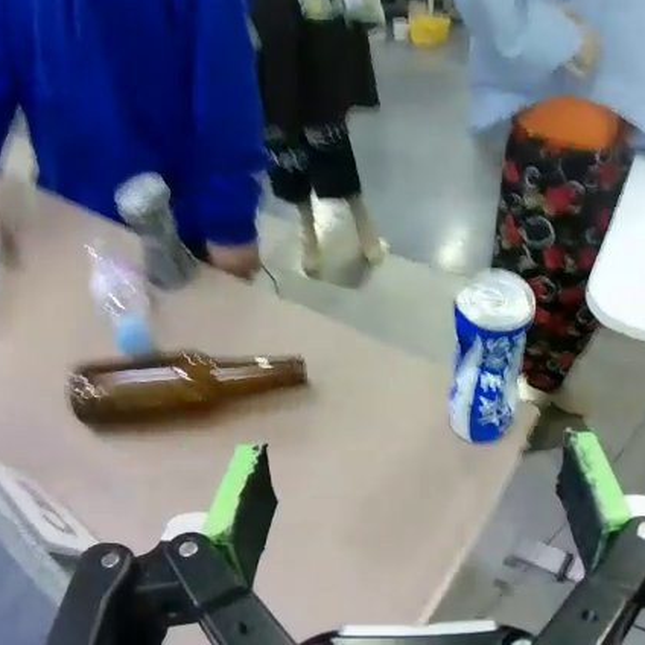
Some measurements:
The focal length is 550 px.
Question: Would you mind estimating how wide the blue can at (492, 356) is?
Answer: 4.6 cm.

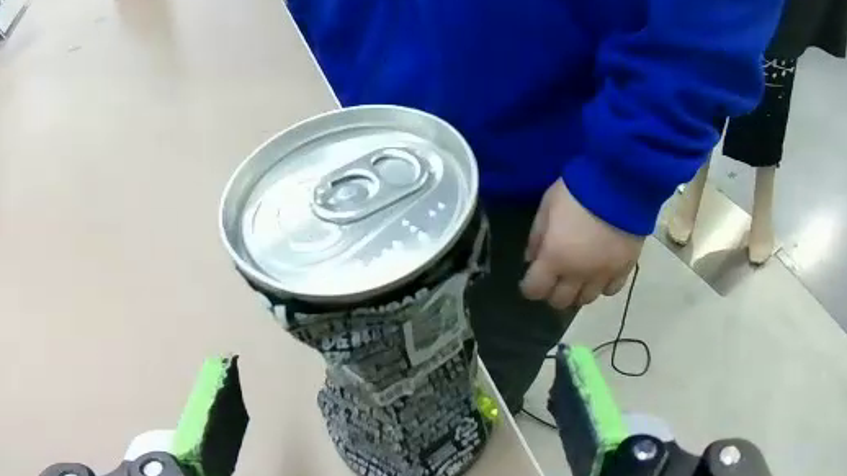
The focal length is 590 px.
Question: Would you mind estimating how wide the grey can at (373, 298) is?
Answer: 4.0 cm.

